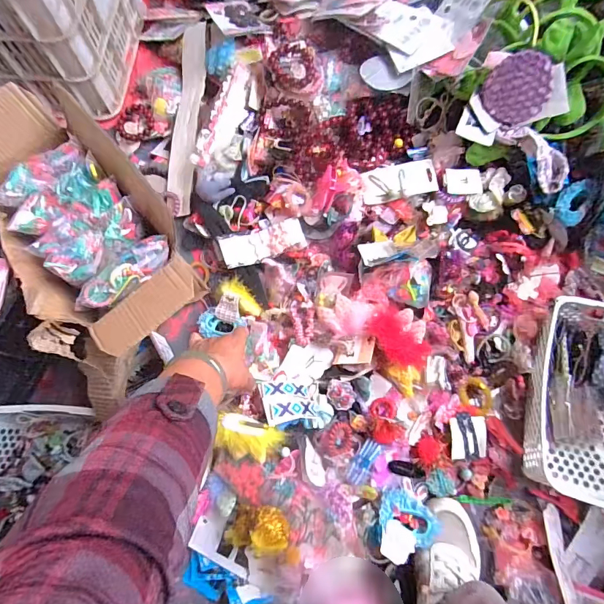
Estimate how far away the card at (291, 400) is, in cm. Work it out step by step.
Endpoints: (259, 392), (318, 392)
Physical size: about 8.4 cm
Size in pixels = 318 - 259 = 59 px
Focal length: about 410 px
Distance from the camera = focal length * physical size / size in pixels = 410 * 8.4 / 59 = 58.4 cm
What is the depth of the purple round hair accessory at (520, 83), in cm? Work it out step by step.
Endpoints: (515, 52), (515, 126)
Physical size: about 11.5 cm
Size in pixels = 126 - 52 = 74 px
Distance from the camera = focal length * physical size / size in pixels = 410 * 11.5 / 74 = 63.7 cm
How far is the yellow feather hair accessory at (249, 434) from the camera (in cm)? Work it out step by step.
Endpoints: (217, 419), (283, 445)
Physical size: about 9.5 cm
Size in pixels = sqrt((283 - 217)^2 + (445 - 419)^2) = 71 px
Distance from the camera = focal length * physical size / size in pixels = 410 * 9.5 / 71 = 54.9 cm
